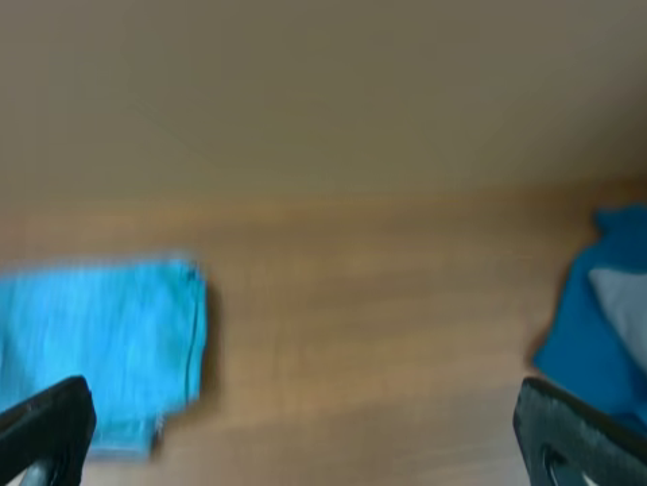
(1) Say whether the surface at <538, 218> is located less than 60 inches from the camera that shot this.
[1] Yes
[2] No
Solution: [1]
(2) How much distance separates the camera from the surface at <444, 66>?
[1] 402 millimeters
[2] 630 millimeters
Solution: [2]
